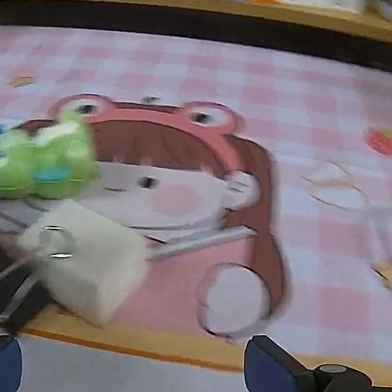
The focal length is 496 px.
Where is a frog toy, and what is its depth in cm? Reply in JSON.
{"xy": [42, 160], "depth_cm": 27.0}
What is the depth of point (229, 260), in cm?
25.6
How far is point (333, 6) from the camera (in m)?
0.44
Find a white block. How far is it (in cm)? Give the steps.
Pixel: (91, 269)
Endpoints: (42, 216), (130, 297)
Size in pixels = √((130 - 42)² + (297 - 216)²) = 120 px
Actual size ≈ 5.6 cm
Depth = focal length · actual size / size in pixels = 496 · 5.6 / 120 = 23.1 cm
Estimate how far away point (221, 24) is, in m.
0.49
